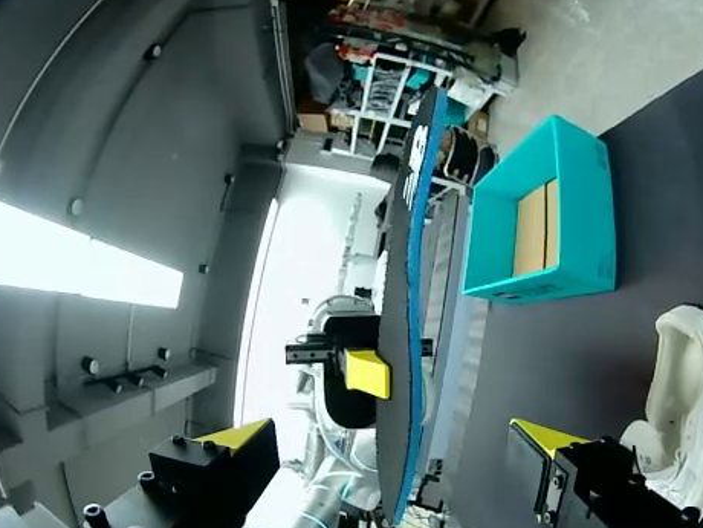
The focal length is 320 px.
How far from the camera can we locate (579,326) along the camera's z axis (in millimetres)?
465

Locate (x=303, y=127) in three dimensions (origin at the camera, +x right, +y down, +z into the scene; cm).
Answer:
(-82.0, -220.9, 486.1)

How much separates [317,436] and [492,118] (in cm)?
344.7

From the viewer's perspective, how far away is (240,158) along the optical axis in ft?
16.834

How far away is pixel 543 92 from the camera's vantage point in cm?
200.1

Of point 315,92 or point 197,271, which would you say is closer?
point 315,92

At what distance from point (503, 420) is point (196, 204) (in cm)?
439.6

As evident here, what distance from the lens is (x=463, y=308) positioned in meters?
1.143

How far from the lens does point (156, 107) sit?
2.496 m

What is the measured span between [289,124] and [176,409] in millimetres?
4873

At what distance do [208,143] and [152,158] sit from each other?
1.269 metres

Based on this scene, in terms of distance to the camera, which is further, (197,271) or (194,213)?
(197,271)

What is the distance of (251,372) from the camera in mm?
4728

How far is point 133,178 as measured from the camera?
2.520 metres

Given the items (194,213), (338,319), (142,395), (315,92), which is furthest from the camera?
(194,213)

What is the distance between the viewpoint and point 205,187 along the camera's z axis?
418.3 centimetres

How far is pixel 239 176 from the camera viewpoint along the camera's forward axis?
516.0 cm

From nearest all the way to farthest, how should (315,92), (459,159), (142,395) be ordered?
(459,159)
(142,395)
(315,92)

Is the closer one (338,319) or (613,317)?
(338,319)

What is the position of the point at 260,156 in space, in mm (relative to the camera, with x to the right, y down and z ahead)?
(-1572, -1841, 5146)

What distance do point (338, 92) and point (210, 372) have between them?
165.42 inches

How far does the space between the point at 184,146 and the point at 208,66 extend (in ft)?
3.332

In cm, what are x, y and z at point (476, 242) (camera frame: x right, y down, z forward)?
(30.7, -5.9, 75.8)
